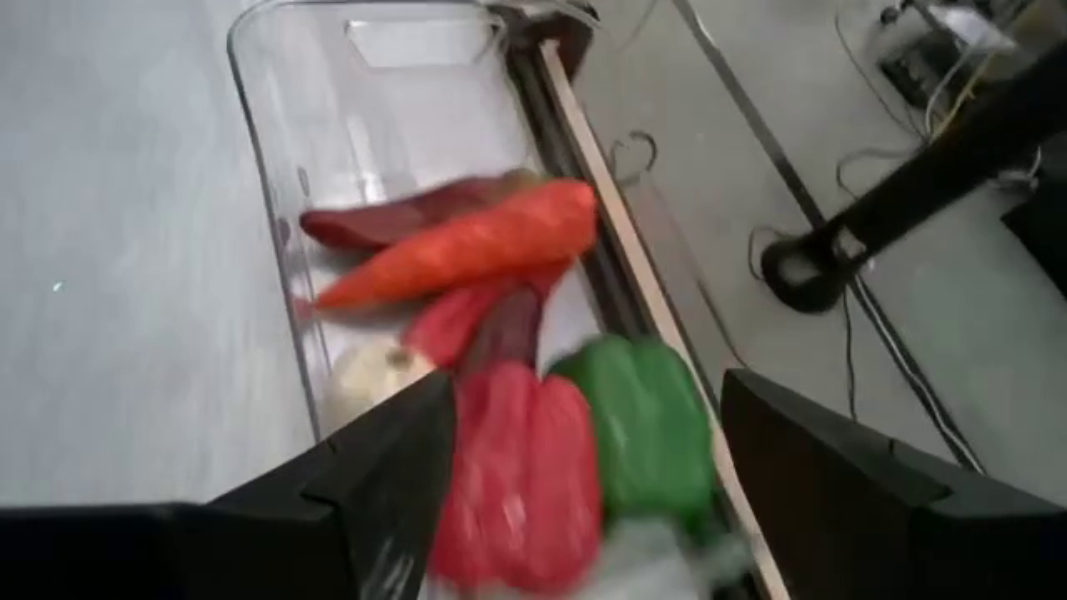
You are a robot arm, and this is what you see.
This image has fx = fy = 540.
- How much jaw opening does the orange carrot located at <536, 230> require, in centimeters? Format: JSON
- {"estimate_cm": 3.1}
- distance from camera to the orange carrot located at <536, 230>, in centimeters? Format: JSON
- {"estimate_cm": 27.3}
